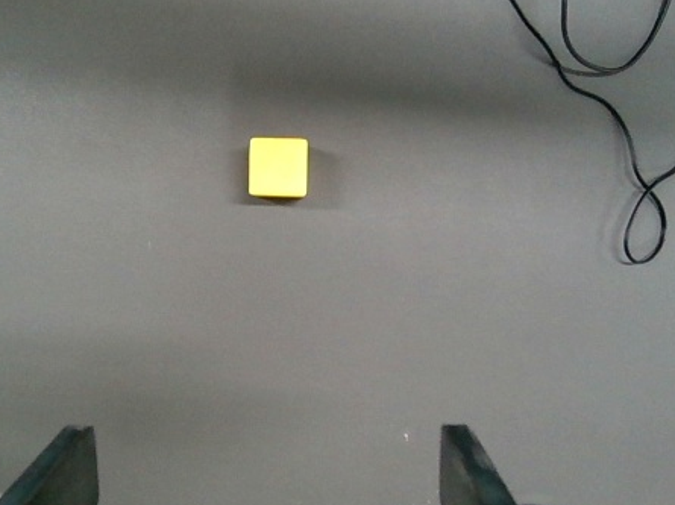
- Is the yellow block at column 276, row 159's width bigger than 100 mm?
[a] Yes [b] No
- b
